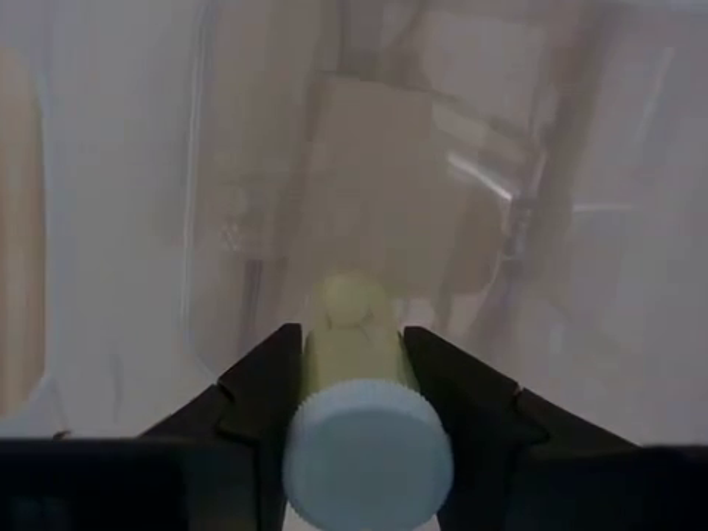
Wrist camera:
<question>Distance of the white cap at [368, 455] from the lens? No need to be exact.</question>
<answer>About 0.07m.</answer>
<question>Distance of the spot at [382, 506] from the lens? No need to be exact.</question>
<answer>About 0.07m.</answer>
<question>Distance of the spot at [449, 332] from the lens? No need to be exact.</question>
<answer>About 0.14m.</answer>
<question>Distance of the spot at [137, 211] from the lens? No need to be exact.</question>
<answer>About 0.12m.</answer>
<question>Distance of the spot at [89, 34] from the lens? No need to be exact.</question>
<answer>About 0.11m.</answer>
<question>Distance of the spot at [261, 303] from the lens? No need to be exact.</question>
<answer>About 0.13m.</answer>
